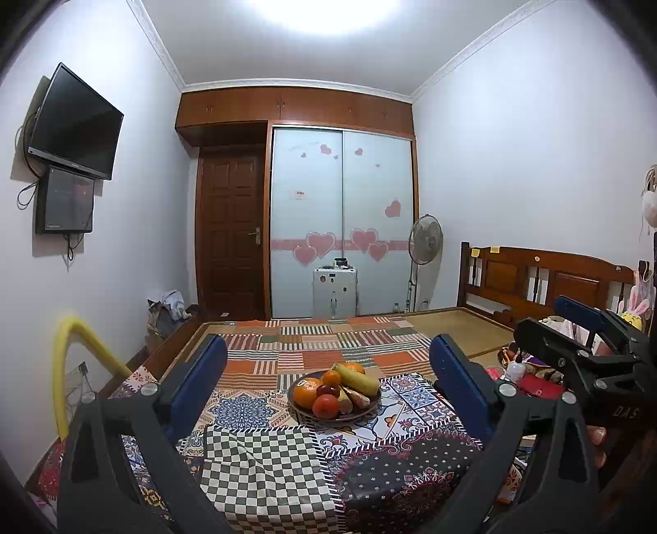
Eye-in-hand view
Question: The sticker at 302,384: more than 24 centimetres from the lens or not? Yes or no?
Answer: yes

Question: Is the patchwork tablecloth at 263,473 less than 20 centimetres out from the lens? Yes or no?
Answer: no

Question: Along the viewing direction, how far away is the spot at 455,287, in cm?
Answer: 194.9 centimetres

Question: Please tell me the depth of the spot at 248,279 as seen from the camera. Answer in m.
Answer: 2.889 metres

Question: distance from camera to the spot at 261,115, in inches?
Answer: 83.5 inches

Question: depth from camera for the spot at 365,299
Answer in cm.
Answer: 251.9 centimetres

